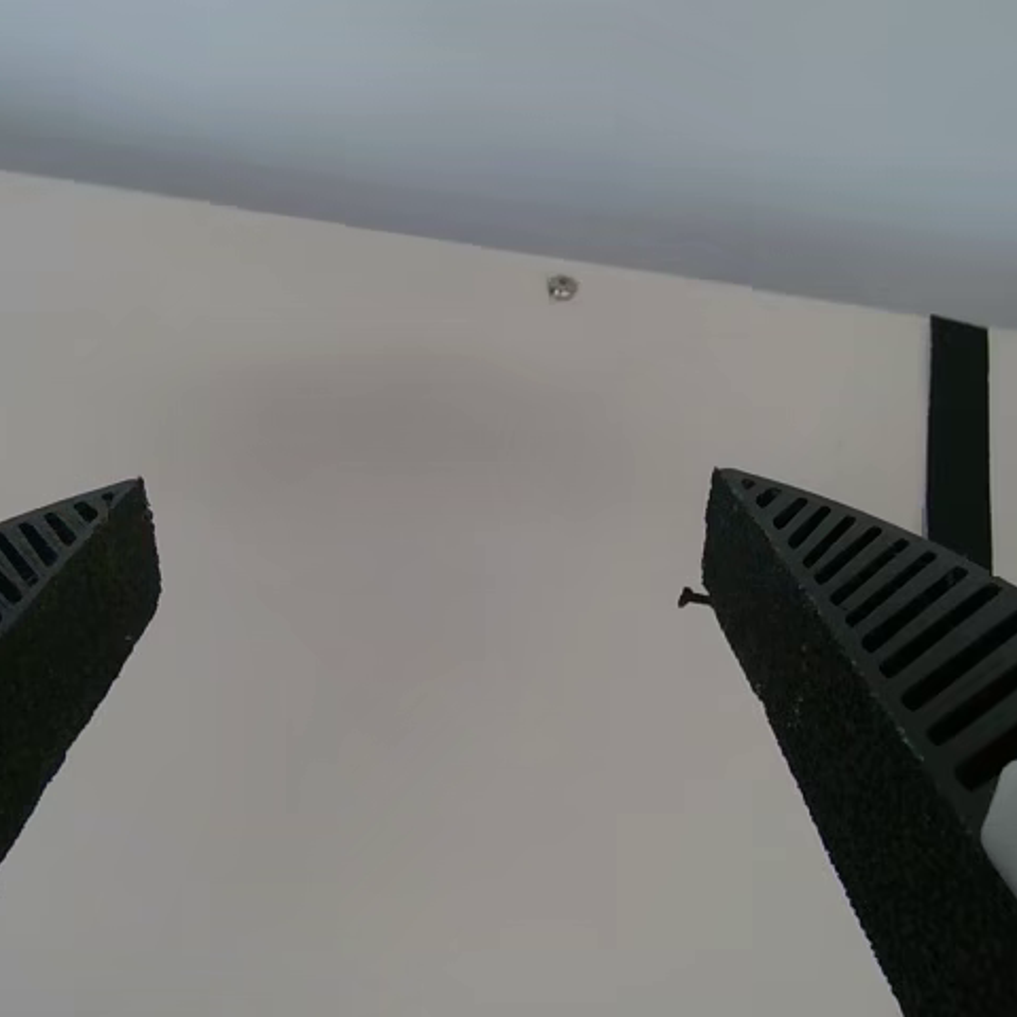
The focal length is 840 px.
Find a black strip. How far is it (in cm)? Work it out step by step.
Location: (958, 365)
Edges: (929, 442), (988, 442)
Span in the image = 988 - 929 = 59 px
Real span: about 2.5 cm
Distance = focal length * real span / span in the image = 840 * 2.5 / 59 = 35.6 cm
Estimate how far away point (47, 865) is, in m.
0.287
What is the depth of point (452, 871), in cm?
27.9
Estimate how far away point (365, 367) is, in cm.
37.9
